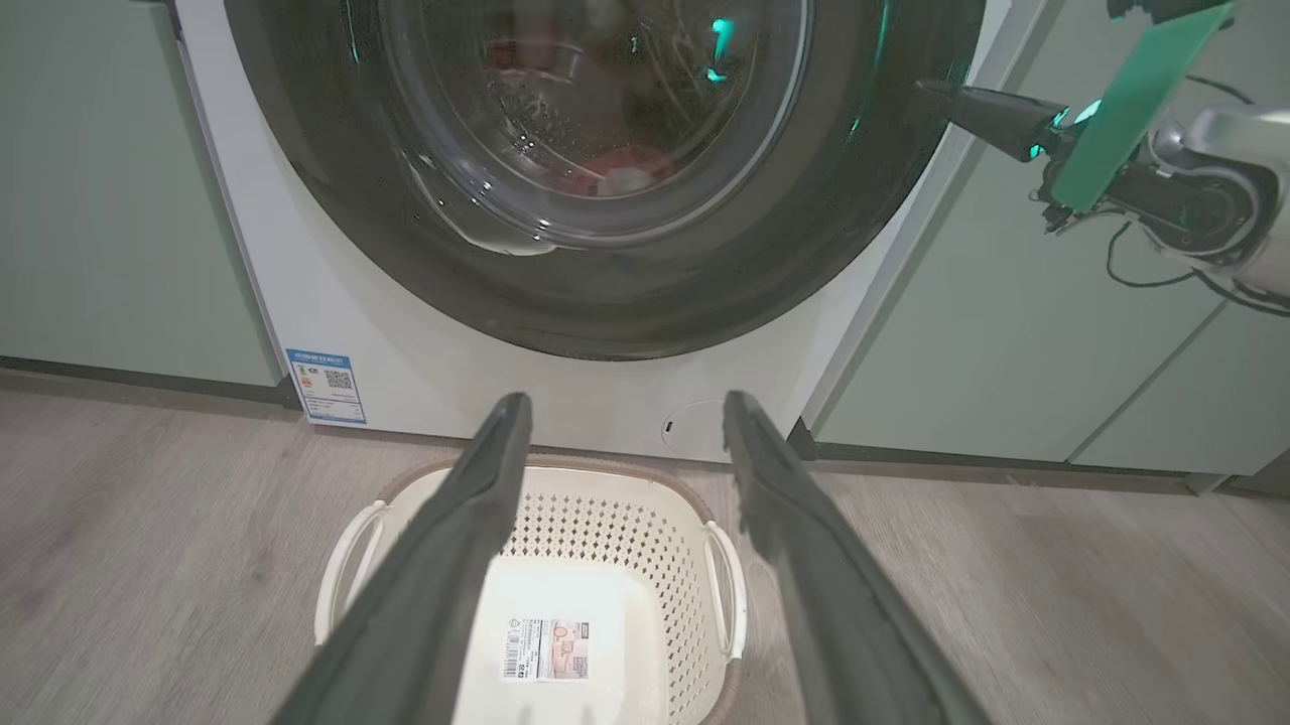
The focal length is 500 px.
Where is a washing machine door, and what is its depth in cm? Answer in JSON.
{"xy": [646, 303], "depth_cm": 46.1}
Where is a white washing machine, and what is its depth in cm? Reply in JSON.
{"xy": [423, 372], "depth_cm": 56.4}
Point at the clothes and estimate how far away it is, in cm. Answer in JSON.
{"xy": [605, 167], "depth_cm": 43.6}
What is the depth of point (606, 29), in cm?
37.3
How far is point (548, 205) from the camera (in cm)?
45.3
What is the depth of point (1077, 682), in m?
0.539
